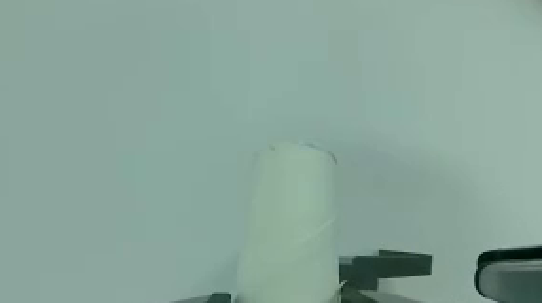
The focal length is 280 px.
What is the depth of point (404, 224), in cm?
38.6
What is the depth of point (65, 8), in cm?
28.2
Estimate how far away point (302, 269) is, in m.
0.098
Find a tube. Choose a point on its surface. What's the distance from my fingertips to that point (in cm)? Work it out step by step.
Where the fingertips would meet: pixel (294, 283), depth ~ 11.0 cm
Tube: pixel (285, 279), depth ~ 9.7 cm
Forward = object depth - fingertip depth = 9.7 - 11.0 = -1.3 cm
Right of the fingertips ~ -0.4 cm
Down from the fingertips ~ -0.8 cm
Distance = sqrt(forward**2 + right**2 + down**2) = sqrt((-1.3)**2 + (-0.4)**2 + (-0.8)**2) = 1.6 cm
